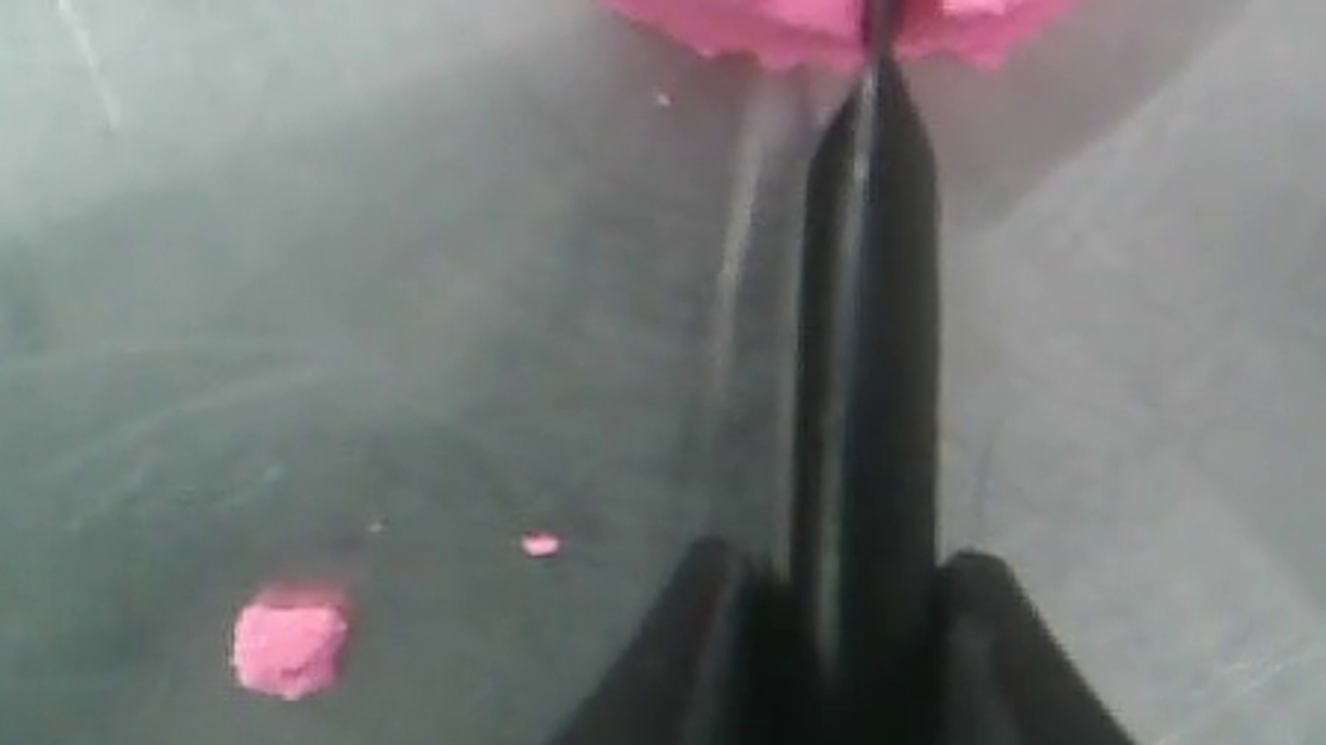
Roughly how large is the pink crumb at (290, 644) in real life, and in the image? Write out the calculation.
Actual size ≈ 1.0 cm
Opposite edges: (290, 586), (290, 698)
Size in pixels = 698 − 586 = 112 px
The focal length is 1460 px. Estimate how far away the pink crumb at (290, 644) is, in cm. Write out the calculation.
Distance from the camera = focal length × actual size / size in pixels = 1460 × 1.0 / 112 = 13.0 cm
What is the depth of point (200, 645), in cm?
13.3
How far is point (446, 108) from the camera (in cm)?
13.1
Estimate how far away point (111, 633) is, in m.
0.132
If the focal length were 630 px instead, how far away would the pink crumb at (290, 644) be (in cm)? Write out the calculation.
Distance from the camera = focal length × actual size / size in pixels = 630 × 1.0 / 112 = 5.6 cm
